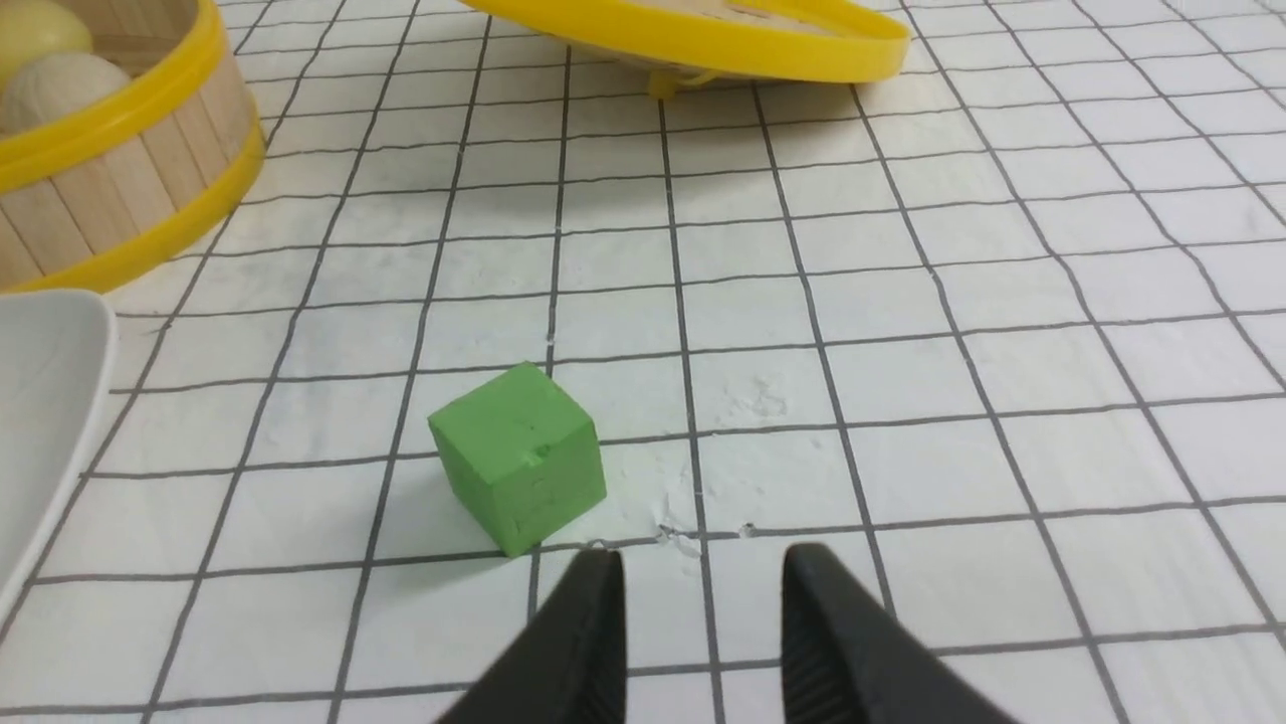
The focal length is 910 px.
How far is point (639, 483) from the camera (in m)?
0.28
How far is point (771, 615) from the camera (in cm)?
24.1
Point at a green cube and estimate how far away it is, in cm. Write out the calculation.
Location: (515, 435)
Edge pixels: (477, 388), (567, 522)
Apparent size = sqrt((567 - 477)^2 + (522 - 388)^2) = 161 px
Real size: about 4.6 cm
Depth = focal length * real size / apparent size = 910 * 4.6 / 161 = 26.0 cm
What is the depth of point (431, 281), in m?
0.36
